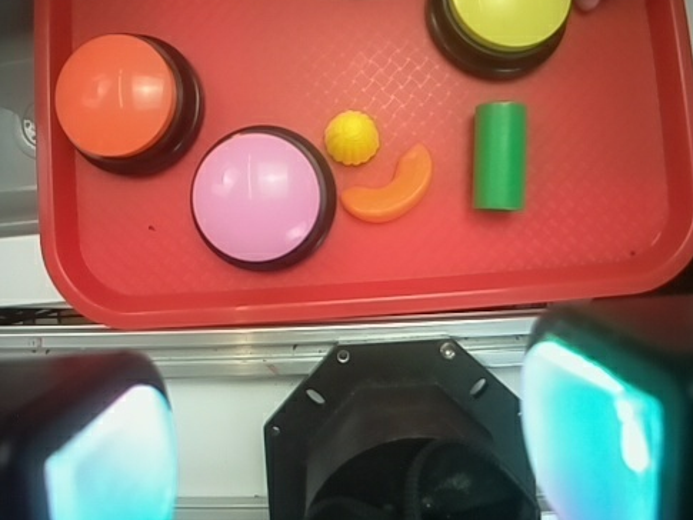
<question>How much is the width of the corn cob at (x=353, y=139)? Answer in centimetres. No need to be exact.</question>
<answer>3 cm</answer>
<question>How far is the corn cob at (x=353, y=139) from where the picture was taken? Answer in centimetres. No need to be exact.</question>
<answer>27 cm</answer>
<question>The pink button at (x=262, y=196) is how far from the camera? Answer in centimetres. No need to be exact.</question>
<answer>26 cm</answer>
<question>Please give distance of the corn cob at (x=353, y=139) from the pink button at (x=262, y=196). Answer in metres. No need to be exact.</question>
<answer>0.06 m</answer>
